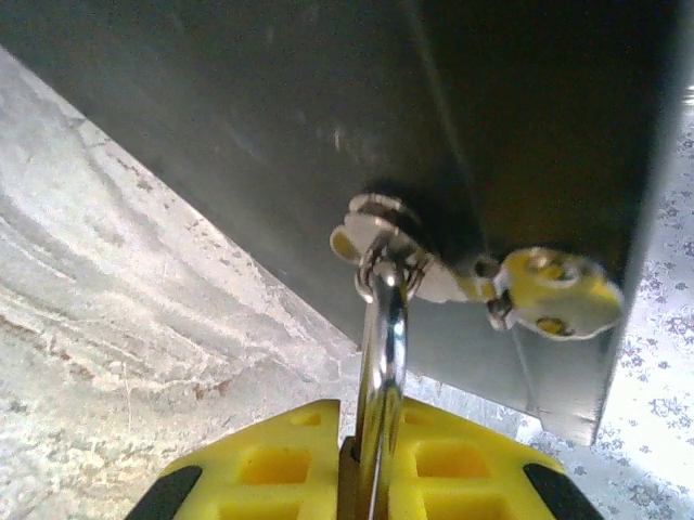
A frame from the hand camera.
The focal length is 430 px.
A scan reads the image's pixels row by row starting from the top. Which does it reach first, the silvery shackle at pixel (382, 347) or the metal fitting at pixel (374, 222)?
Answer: The metal fitting.
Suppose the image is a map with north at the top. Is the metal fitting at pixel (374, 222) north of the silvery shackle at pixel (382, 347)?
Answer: Yes.
